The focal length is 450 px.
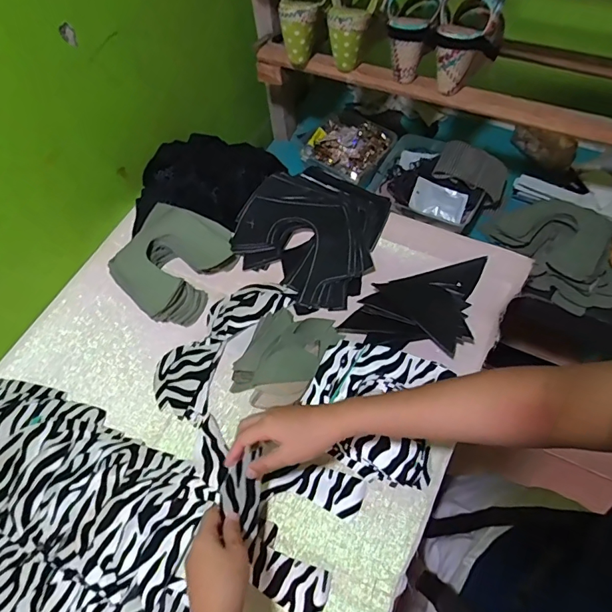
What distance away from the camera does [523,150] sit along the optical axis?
0.977 metres

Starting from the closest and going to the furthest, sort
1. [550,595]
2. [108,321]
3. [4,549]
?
[550,595], [4,549], [108,321]

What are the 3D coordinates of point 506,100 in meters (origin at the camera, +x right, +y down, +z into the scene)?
(0.299, -0.307, 0.678)

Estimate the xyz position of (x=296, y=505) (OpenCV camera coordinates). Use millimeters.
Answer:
(-11, 235, 535)

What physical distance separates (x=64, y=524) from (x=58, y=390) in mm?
179

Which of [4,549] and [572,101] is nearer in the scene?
[4,549]

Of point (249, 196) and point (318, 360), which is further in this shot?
point (249, 196)

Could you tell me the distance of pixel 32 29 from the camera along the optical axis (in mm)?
535

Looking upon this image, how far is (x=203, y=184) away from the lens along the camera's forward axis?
28.85 inches

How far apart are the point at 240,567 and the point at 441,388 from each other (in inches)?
9.57

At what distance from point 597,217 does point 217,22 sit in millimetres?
757

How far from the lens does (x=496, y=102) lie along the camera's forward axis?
0.680 meters

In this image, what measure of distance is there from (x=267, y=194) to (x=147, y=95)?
24.4cm

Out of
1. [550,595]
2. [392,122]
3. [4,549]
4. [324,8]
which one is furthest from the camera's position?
[392,122]

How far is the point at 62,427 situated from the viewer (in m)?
0.586

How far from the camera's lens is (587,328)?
80.9 cm

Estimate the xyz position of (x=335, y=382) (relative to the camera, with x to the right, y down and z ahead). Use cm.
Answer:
(3.9, 9.9, 59.3)

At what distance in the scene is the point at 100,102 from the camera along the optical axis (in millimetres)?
648

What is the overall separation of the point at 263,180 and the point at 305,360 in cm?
31.9

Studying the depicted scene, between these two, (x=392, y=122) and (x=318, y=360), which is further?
(x=392, y=122)

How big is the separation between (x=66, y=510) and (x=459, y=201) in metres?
0.767

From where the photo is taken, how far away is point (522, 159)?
3.312 ft

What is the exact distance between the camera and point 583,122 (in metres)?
0.660
